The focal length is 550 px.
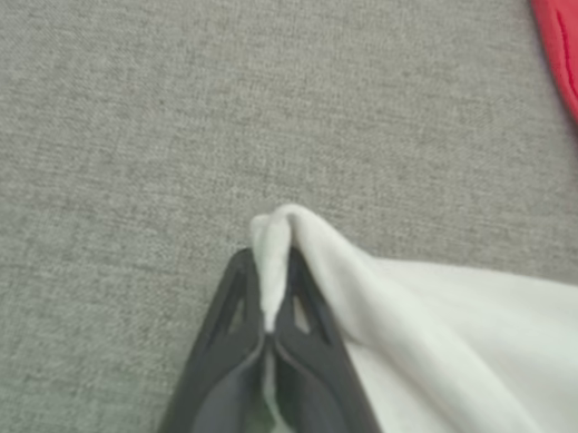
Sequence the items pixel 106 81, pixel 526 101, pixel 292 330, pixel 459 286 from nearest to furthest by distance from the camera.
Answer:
pixel 292 330 → pixel 459 286 → pixel 106 81 → pixel 526 101

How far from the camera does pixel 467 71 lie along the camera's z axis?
166 mm

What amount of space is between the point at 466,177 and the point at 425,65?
43mm

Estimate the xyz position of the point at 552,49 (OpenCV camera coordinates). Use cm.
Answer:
(8.3, -5.3, 17.6)

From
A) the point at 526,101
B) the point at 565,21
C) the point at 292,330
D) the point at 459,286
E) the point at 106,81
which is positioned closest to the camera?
the point at 292,330

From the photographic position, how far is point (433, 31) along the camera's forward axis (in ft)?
0.574

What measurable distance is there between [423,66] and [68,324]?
122 mm

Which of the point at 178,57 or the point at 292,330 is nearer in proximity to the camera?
the point at 292,330

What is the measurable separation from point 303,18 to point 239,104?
1.77 inches

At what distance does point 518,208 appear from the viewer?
136 mm

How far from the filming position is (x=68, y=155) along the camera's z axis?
0.394 feet

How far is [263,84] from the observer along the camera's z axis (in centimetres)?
14.5

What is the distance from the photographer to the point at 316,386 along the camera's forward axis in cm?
7.3

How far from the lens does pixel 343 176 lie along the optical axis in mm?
131

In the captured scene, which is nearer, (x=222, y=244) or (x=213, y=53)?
(x=222, y=244)

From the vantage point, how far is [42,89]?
5.14 inches

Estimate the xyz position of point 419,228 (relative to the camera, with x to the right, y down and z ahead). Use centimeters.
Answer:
(3.0, 0.3, 12.6)

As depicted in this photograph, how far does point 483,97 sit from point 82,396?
13.2 centimetres

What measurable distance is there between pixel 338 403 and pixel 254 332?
0.053 ft

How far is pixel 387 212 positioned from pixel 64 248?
7.2 cm

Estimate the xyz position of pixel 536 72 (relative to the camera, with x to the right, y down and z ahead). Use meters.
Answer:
(0.076, -0.044, 0.172)

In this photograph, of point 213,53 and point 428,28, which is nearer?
point 213,53

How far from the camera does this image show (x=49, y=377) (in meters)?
0.092
